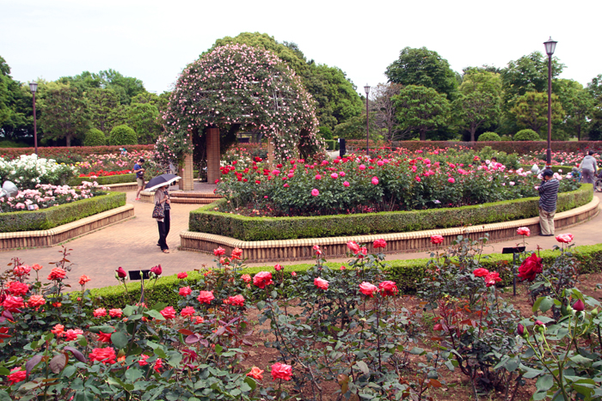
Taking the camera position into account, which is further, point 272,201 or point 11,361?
point 272,201

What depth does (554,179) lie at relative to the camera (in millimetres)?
8883

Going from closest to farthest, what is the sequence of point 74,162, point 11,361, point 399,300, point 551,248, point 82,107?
point 11,361 < point 399,300 < point 551,248 < point 74,162 < point 82,107

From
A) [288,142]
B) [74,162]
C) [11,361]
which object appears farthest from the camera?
[74,162]

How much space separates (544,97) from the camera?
3347 centimetres

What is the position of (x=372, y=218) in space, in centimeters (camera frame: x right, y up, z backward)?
(130, -33, -790)

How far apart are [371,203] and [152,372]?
669 cm

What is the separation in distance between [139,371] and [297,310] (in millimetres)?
3121

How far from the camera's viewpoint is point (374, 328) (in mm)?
2896

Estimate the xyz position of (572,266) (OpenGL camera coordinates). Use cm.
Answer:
(290, -71, -467)

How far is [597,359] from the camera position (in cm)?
222

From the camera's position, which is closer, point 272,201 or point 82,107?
point 272,201

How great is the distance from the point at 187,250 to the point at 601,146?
2651 cm

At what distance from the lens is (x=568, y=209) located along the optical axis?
10.7 meters

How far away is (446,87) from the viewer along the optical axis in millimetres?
39906

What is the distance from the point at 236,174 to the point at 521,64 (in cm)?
3503

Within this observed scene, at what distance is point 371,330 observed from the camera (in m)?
2.99

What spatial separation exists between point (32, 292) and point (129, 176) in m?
16.2

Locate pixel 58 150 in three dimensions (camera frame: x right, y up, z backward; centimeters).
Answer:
(-1699, 349, -3055)

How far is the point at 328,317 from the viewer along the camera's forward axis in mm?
3975

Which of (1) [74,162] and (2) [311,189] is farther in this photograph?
(1) [74,162]

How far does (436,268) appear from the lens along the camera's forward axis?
4.45 m

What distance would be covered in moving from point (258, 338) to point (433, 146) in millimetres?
30531
